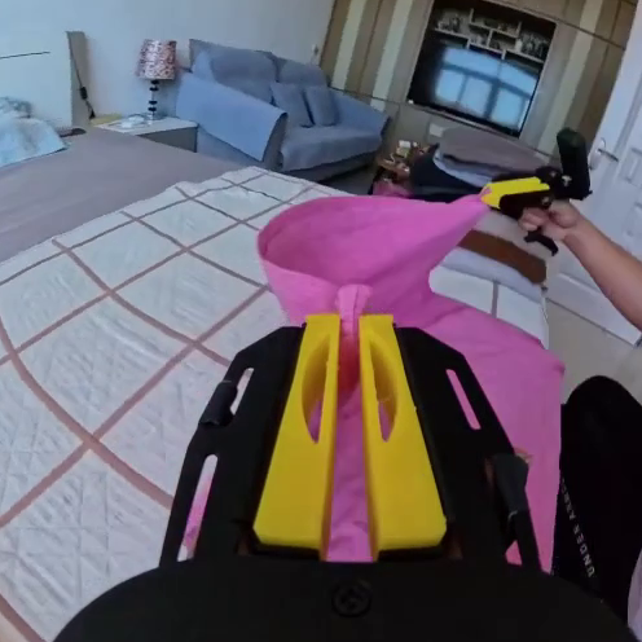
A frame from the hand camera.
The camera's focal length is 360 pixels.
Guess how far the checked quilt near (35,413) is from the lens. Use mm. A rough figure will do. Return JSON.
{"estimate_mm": 333}
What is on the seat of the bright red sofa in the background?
The sofa is actually blue-grey, and it has cushions on it.
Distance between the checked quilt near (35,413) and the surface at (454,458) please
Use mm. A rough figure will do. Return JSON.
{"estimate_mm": 448}
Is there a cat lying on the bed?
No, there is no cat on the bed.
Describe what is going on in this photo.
A gripper with yellow jaws is holding a piece of pink fabric over a bed, while a hand holds a second black and yellow gripper that pinches another part of the fabric. Behind the bed are a sofa, a bedside table with a lamp, and a television on a panelled wall.
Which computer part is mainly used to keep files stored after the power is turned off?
The hard drive or SSD
